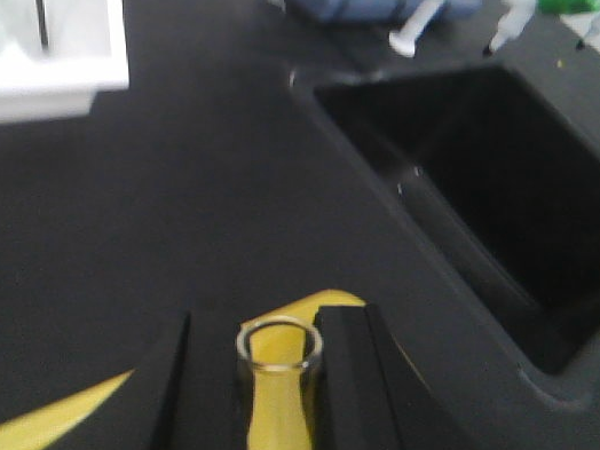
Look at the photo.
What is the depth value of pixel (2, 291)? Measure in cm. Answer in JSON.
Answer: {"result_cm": 34.4}
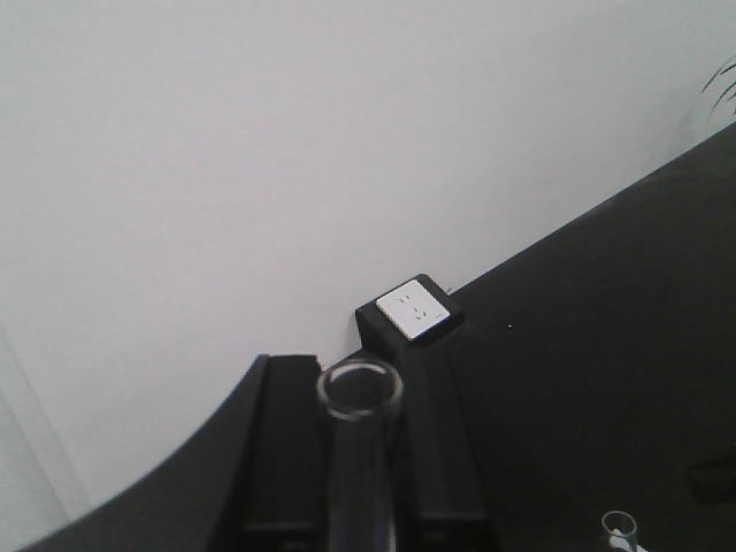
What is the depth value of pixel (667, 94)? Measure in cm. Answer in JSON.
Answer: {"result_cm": 133.0}
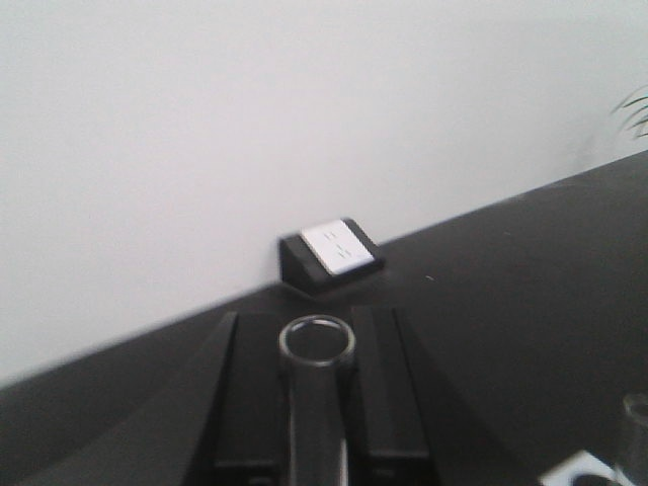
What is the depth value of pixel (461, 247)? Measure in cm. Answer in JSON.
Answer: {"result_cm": 87.6}
